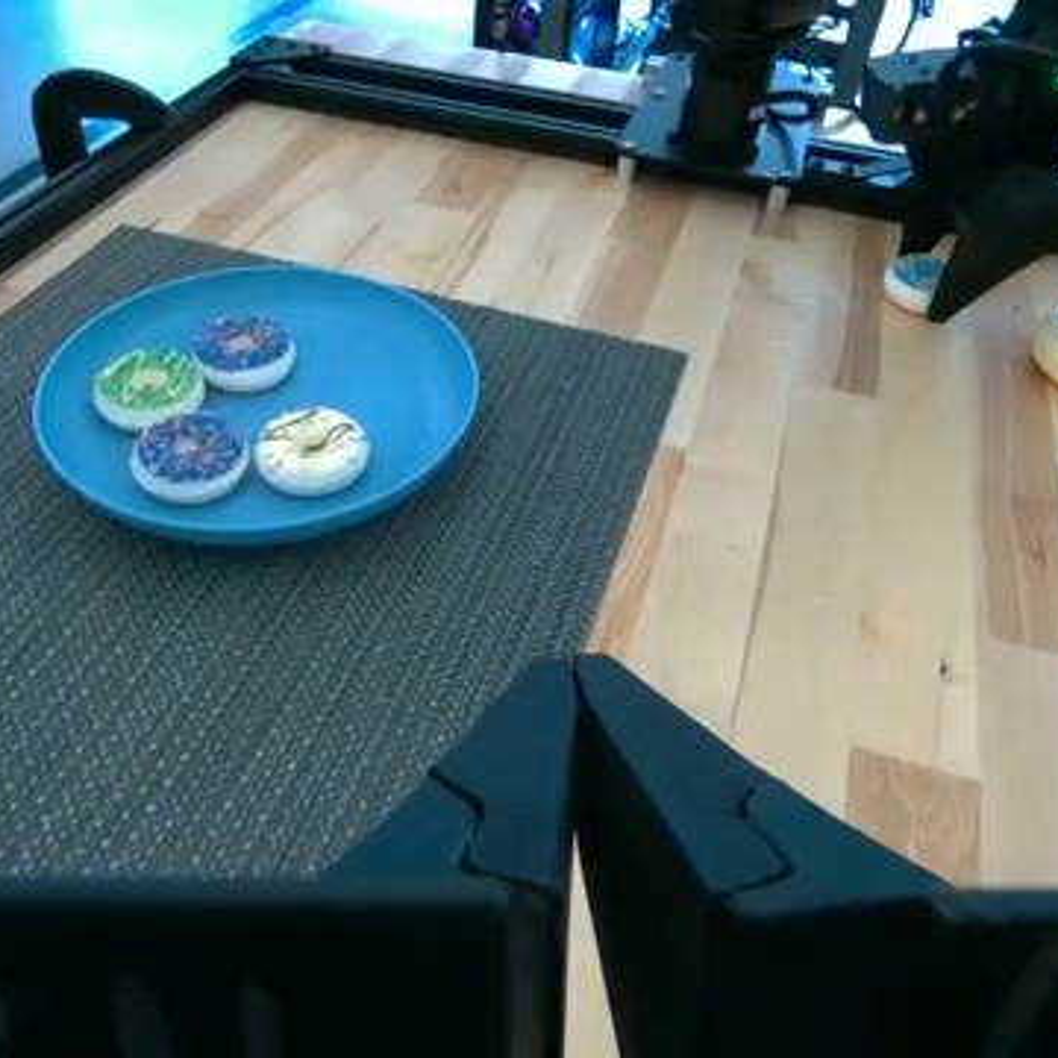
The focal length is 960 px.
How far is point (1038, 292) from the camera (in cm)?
59.4
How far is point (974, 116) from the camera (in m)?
0.48
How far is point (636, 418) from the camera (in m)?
0.48
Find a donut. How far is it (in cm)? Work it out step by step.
Location: (186, 451)
Endpoints: (141, 484), (239, 435)
Apparent size = √((239 - 141)² + (484 - 435)²) = 110 px
Physical size ≈ 4.6 cm
Distance from the camera = focal length · physical size / apparent size = 960 · 4.6 / 110 = 40.1 cm
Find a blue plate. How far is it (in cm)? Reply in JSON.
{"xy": [383, 354], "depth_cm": 48.3}
